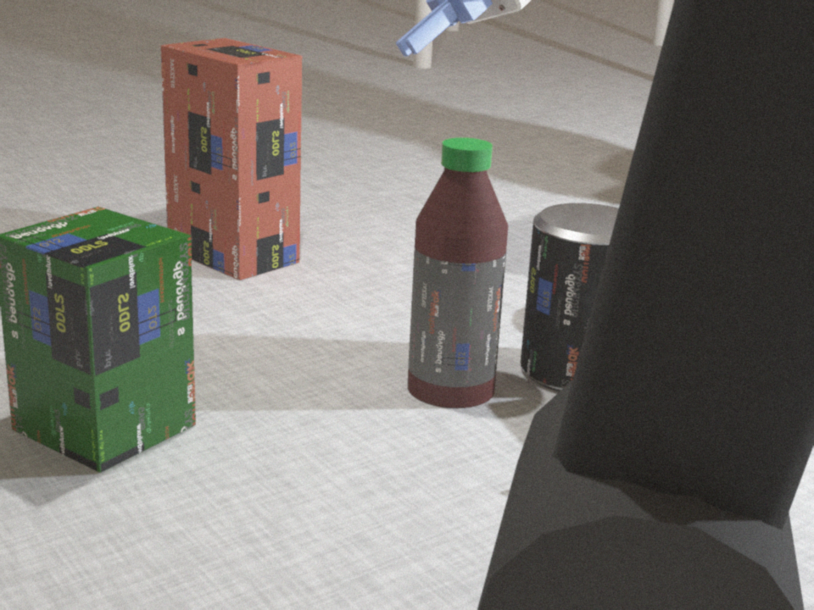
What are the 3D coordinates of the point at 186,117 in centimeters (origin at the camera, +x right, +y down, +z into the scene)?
(-17.3, -14.7, 90.4)

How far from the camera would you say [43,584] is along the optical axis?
0.540 m

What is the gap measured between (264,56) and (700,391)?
618 millimetres

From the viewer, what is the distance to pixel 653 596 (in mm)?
341

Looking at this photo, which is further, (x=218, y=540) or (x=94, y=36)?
(x=94, y=36)

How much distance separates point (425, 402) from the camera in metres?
0.729

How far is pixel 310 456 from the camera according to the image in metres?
0.661

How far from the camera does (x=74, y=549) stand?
0.567 metres

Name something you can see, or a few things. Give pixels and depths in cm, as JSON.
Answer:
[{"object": "box", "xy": [233, 152], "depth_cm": 87.4}]

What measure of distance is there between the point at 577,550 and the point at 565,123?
3.864 feet

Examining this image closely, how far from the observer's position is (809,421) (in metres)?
0.344

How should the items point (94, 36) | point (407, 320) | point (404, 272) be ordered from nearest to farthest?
1. point (407, 320)
2. point (404, 272)
3. point (94, 36)

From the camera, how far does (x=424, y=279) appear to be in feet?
2.304

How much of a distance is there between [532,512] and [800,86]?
0.152 metres

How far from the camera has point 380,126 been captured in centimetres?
140.6

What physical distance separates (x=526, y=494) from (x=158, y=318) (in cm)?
31.7

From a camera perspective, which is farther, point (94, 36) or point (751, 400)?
point (94, 36)

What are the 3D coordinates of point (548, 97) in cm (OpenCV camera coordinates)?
(19.7, -28.9, 160.8)
